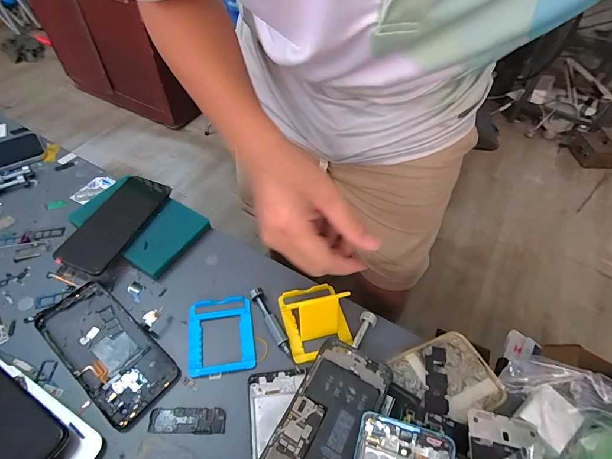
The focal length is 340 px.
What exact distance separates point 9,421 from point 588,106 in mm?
2672

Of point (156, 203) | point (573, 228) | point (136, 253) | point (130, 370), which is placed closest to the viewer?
point (130, 370)

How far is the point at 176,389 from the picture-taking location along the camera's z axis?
34.8cm

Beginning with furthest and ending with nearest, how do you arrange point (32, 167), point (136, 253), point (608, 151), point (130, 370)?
point (608, 151) → point (32, 167) → point (136, 253) → point (130, 370)

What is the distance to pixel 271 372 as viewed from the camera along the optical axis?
364 millimetres

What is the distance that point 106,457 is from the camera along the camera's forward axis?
30.5 centimetres

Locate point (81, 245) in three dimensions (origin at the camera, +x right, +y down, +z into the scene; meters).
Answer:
(-0.284, 0.020, 0.418)

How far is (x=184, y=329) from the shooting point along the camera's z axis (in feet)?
1.277

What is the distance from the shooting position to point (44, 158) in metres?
0.544

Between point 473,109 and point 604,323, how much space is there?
124.7cm

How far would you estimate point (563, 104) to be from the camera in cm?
184.6

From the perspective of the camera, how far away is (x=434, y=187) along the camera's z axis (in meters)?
0.536

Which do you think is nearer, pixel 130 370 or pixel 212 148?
pixel 130 370

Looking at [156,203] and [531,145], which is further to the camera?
[531,145]

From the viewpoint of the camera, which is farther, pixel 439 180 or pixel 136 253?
pixel 439 180

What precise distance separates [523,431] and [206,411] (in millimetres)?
299

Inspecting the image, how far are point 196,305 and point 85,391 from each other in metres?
0.136

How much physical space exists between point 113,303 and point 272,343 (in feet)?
0.635

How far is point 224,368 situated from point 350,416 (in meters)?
0.137

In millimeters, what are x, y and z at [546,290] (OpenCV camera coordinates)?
(893, 228, 1330)

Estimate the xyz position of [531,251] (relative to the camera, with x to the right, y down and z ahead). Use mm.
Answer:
(913, 88, 1447)

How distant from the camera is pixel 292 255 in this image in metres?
0.311

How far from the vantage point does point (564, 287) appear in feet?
4.429
